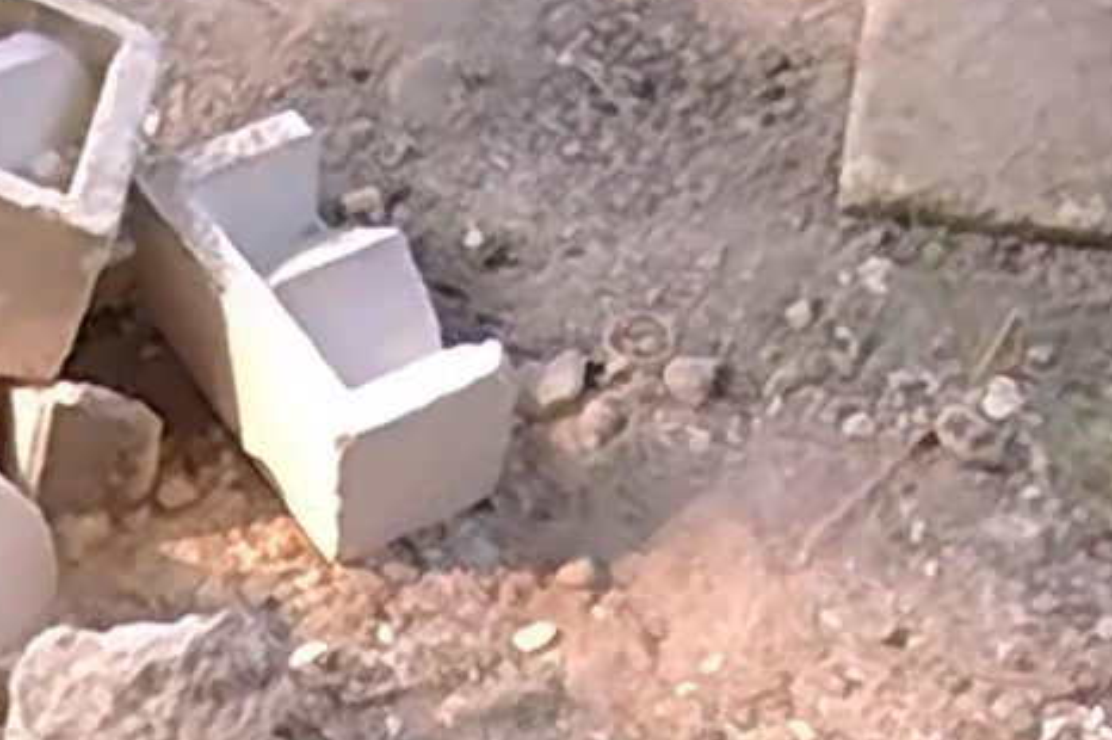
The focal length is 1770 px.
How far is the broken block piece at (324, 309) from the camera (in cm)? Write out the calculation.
Edges: (191, 151), (462, 514)
True span: about 22.4 cm
Span in pixels = sqrt((462 - 191)^2 + (514 - 151)^2) = 453 px
Distance = focal length * true span / span in pixels = 1770 * 22.4 / 453 = 87.5 cm
